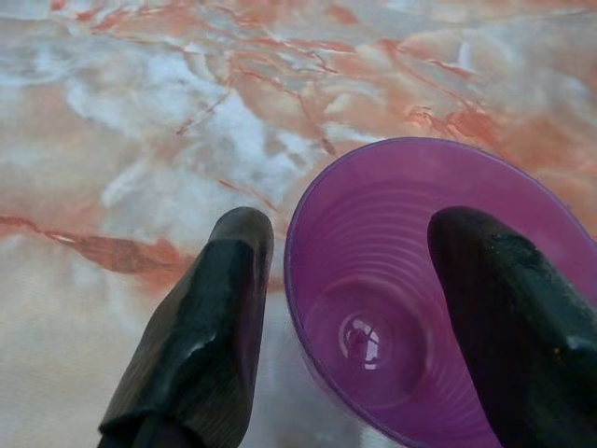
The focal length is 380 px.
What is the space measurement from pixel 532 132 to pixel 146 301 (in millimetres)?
240

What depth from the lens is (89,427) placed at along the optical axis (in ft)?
0.449

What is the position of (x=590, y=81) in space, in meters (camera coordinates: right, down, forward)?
(0.206, -0.099, 0.264)

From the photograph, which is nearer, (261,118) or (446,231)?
(446,231)

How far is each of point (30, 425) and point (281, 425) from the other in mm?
90

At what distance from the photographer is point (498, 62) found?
267 mm

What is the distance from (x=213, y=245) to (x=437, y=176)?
0.078 meters

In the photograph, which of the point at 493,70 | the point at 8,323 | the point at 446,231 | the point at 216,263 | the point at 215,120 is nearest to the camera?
the point at 216,263

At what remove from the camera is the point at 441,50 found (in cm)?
26.9

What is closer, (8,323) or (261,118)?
(8,323)

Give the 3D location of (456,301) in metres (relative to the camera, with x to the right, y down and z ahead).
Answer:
(0.037, 0.019, 0.088)

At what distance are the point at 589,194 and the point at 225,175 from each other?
0.664ft

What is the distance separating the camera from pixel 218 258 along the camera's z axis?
71 millimetres

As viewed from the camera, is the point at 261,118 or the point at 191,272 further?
the point at 261,118

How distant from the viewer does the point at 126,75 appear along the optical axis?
232mm

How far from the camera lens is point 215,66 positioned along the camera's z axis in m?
0.241

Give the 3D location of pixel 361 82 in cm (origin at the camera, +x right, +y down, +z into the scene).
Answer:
(4.1, -9.0, 24.4)

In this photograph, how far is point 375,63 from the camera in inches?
10.06

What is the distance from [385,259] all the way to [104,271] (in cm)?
12.3

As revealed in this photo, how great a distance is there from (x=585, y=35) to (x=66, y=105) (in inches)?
14.75

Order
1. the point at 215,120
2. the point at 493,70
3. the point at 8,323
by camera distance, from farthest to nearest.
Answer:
the point at 493,70 > the point at 215,120 > the point at 8,323

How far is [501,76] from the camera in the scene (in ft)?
0.851

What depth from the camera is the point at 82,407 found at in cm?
14.0
